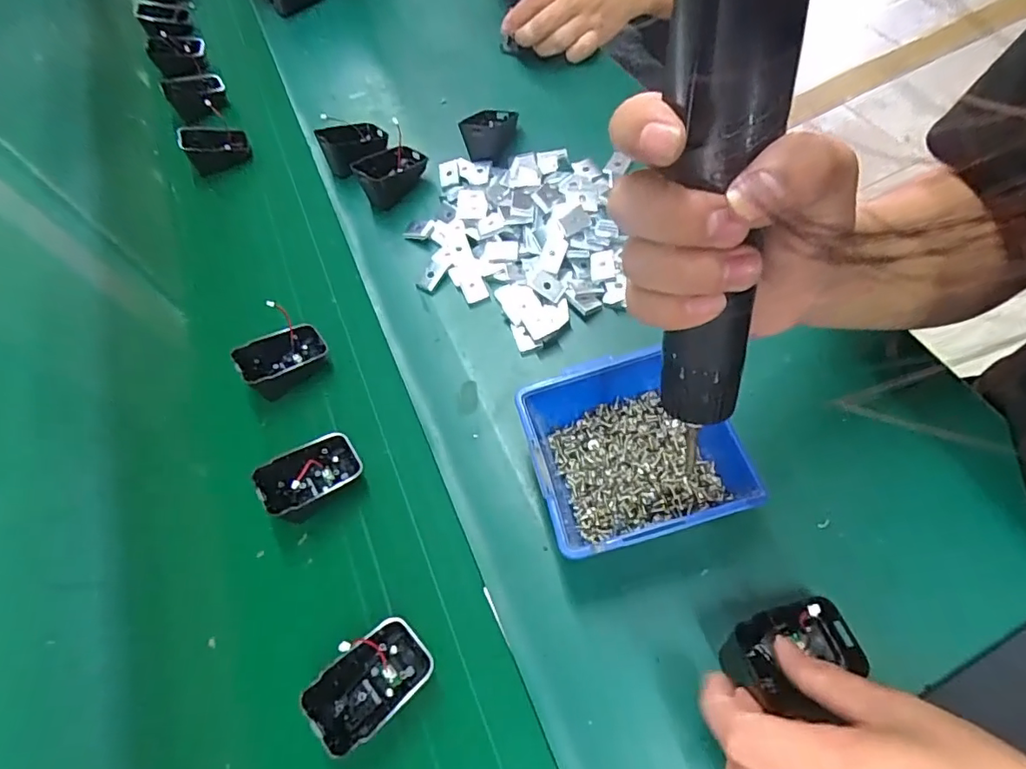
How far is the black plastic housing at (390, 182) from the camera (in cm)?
52.9
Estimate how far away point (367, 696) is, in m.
0.302
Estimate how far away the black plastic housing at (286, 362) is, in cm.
44.6
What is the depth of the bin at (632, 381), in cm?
34.2
